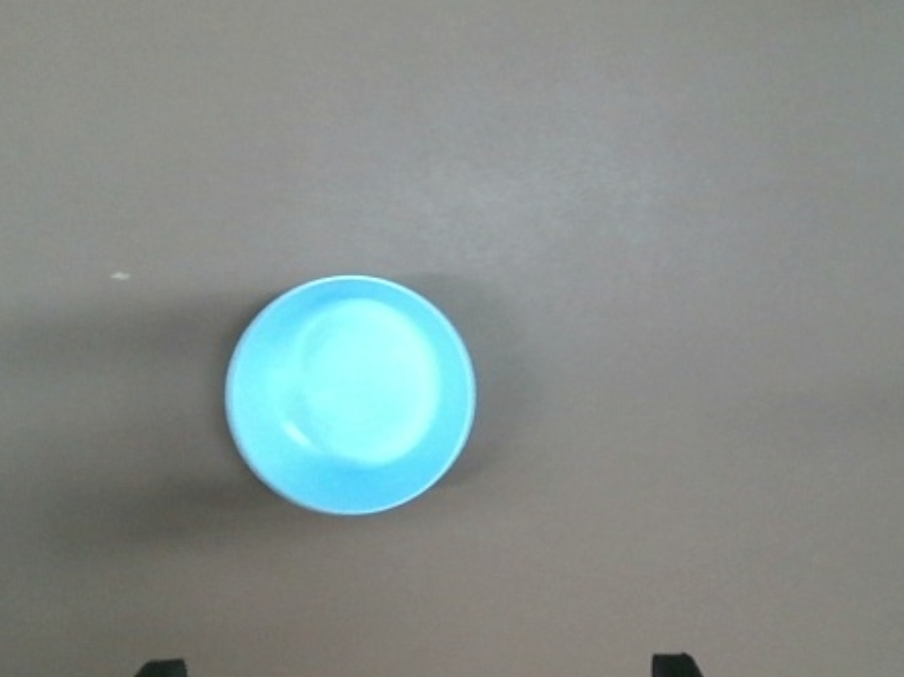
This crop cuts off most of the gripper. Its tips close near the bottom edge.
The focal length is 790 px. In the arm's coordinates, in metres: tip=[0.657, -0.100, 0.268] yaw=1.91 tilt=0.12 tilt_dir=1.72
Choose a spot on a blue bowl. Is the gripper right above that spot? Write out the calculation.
Blue bowl: at (349, 384)
Spot straight below the gripper: (392, 428)
Error right in the picture: about -0.022 m
Error up in the picture: about 0.025 m
Picture right, in the arm's axes = (cos(yaw), sin(yaw)) = (cos(1.91), sin(1.91)) = (-0.333, 0.943)
Picture up, in the arm's axes = (-sin(yaw), cos(yaw)) = (-0.943, -0.333)
Move = error right * picture right + error up * picture up = -0.022 * (-0.333, 0.943) + 0.025 * (-0.943, -0.333) = (-0.016, -0.029) m
New position = tip + move = (0.657, -0.100) + (-0.016, -0.029) = (0.641, -0.129) m
Length of the move = sqrt((-0.016)^2 + (-0.029)^2) = 0.033 m
Lined up (within 0.02 m)? 0.033 >= 0.02, so no
